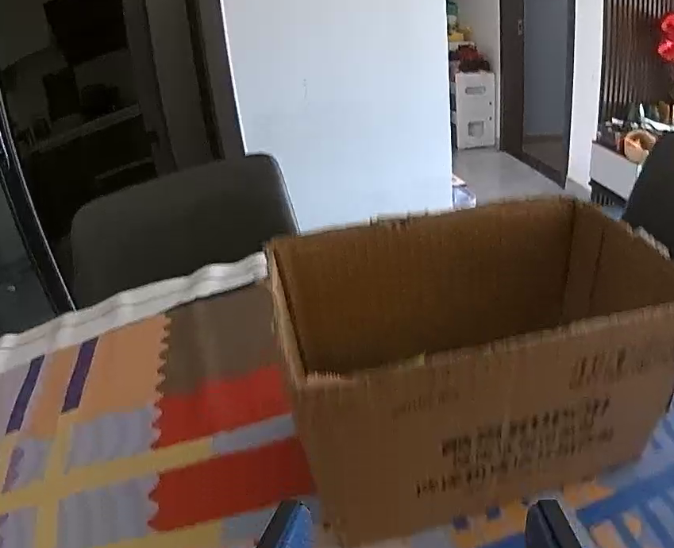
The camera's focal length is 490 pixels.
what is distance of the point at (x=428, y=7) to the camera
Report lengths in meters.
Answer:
1.235 m
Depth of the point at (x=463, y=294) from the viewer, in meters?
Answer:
0.364 m
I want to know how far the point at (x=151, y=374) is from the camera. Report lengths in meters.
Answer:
0.481 m
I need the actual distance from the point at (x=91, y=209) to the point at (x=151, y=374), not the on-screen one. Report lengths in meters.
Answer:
0.397 m
